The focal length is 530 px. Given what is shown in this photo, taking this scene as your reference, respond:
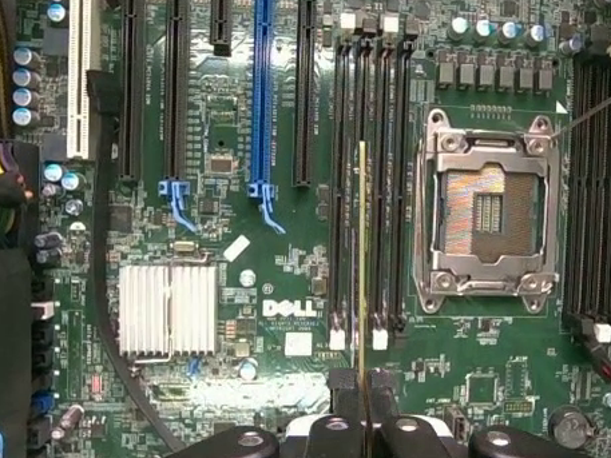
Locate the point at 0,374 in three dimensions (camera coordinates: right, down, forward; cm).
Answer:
(-11.8, 5.7, 21.0)

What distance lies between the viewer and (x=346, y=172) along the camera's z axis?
0.852 feet

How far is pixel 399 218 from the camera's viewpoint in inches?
10.32

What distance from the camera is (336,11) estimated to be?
25.8cm

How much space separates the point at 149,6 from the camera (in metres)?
0.25

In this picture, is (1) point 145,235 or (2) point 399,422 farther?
(1) point 145,235

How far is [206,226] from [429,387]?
0.14 meters

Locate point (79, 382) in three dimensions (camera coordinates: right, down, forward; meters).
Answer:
(-0.109, 0.075, 0.262)

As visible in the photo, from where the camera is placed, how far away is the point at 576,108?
262 millimetres

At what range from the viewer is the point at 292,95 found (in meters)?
0.26

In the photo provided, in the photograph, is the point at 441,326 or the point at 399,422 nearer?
the point at 399,422

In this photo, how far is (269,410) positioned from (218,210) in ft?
0.34

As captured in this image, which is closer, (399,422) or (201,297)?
(399,422)

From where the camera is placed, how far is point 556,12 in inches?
10.37

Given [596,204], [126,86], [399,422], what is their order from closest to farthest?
[399,422] → [126,86] → [596,204]

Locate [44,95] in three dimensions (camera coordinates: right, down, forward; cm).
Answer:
(-12.2, -6.3, 25.2)

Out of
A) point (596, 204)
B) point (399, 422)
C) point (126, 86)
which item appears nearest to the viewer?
point (399, 422)

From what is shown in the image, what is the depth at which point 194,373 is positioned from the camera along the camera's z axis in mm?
263

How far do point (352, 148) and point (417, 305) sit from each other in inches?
3.39

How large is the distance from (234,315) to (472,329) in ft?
0.40

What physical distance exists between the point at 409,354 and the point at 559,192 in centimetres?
11.5

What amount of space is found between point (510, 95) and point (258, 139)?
131 mm

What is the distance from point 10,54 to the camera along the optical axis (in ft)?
0.80
